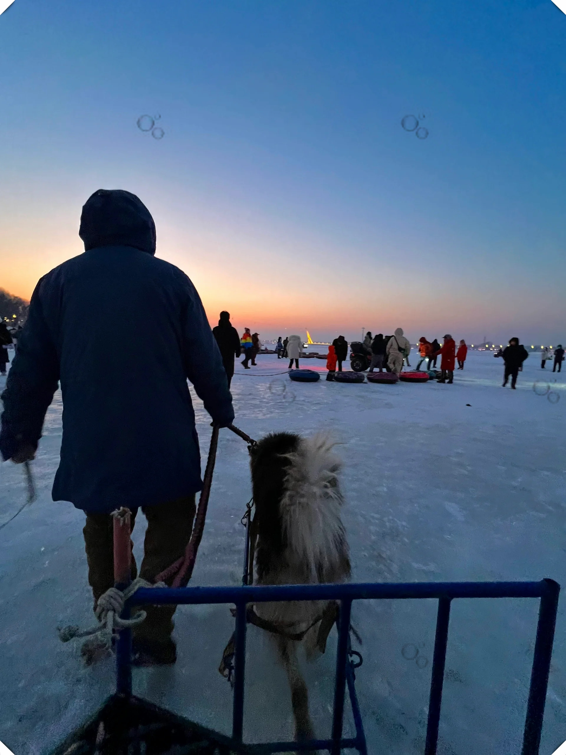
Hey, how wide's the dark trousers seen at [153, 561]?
0.37m

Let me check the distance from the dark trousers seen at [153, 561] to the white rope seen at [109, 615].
0.75m

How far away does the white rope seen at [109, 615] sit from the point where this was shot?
1.09m

